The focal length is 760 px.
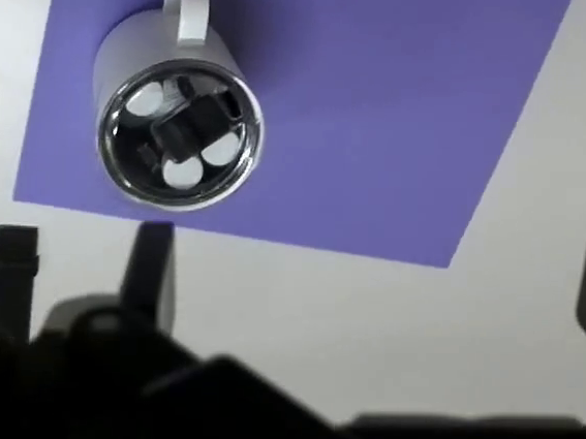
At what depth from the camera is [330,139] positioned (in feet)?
1.70

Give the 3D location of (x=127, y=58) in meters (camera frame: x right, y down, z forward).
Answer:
(-0.086, -0.083, 0.382)

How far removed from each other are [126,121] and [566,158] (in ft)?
1.16

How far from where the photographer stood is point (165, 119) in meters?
0.38

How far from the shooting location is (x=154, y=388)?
95mm

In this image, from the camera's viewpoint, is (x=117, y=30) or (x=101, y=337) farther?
(x=117, y=30)

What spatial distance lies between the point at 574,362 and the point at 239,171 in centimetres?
43.7

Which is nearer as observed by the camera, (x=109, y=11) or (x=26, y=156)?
(x=109, y=11)

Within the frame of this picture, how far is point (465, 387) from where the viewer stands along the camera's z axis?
68.3 cm

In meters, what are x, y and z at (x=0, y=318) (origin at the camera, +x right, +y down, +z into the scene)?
(-0.204, 0.069, 0.521)

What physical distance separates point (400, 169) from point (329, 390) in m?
0.21

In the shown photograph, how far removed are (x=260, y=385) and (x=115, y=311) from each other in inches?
1.32

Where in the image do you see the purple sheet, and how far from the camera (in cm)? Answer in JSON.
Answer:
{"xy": [402, 50], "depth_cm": 49.8}

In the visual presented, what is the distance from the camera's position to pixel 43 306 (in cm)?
52.8

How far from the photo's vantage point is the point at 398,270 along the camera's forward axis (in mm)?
595

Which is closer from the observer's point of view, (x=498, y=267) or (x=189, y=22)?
(x=189, y=22)

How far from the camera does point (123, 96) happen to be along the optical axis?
0.36 m

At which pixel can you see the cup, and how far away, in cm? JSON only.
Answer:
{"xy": [127, 44], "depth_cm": 39.6}

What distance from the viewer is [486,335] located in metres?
0.66
